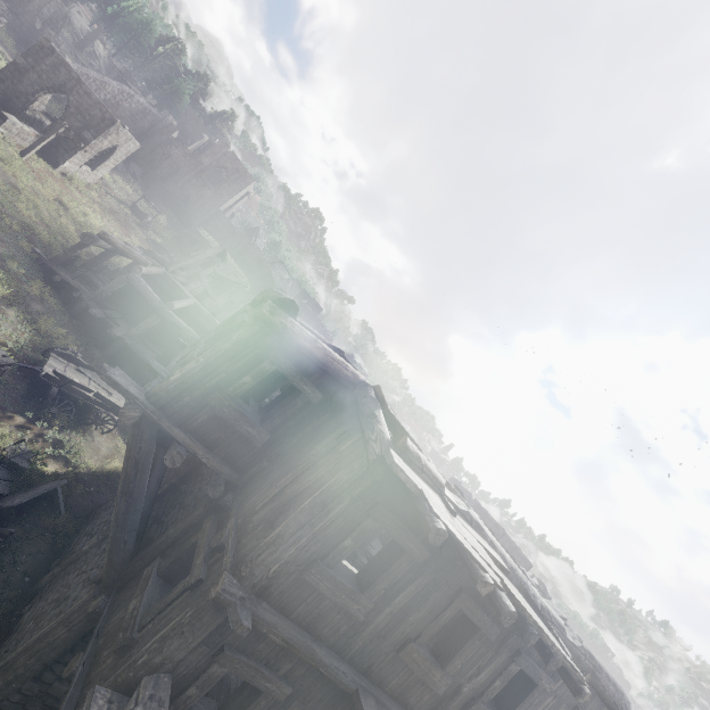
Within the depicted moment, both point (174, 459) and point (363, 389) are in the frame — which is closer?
point (174, 459)

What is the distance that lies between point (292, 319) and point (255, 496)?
316 cm

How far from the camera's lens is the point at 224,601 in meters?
4.59

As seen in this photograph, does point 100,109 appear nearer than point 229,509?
No

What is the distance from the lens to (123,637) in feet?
17.1

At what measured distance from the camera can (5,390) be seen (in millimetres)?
11219

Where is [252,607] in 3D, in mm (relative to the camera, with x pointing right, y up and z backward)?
(-1348, -3279, -4749)

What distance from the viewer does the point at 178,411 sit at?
20.7 feet

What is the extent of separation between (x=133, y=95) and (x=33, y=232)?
107ft

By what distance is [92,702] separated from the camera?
4127 mm

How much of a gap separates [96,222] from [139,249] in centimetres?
943

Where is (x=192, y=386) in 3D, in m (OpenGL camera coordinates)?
(-2.83, -0.54, -6.31)

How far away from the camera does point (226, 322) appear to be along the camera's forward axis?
9.95m

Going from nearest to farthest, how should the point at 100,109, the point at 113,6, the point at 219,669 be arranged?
the point at 219,669 → the point at 100,109 → the point at 113,6

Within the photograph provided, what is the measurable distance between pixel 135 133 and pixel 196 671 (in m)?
53.9

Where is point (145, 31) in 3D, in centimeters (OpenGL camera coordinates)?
(-4115, 6330, -7046)

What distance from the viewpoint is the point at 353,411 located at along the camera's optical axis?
6792mm

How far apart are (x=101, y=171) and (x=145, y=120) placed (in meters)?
16.8

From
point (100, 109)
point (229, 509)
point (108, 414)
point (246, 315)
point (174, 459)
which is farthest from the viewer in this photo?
point (100, 109)

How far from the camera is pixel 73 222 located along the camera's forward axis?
23257mm

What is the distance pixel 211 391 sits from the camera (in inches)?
253

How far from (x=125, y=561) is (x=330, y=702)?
4.20m

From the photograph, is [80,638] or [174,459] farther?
[80,638]
